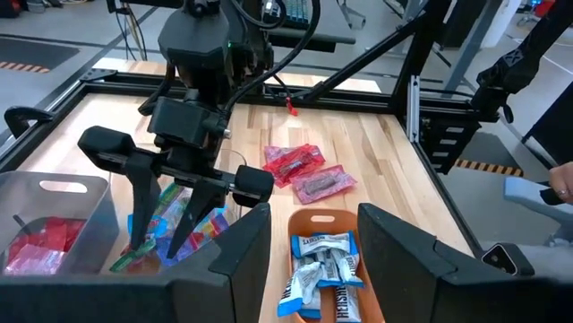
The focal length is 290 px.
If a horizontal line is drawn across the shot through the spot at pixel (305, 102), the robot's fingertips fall below it.
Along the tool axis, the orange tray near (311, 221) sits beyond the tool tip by 25.7 cm.
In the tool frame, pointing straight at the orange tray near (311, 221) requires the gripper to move down.
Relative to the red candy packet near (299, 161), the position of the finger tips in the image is lower.
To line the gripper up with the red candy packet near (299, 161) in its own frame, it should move 0.7 cm to the right and 12.3 cm down.
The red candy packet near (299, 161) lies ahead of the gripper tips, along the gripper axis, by 40.6 cm.
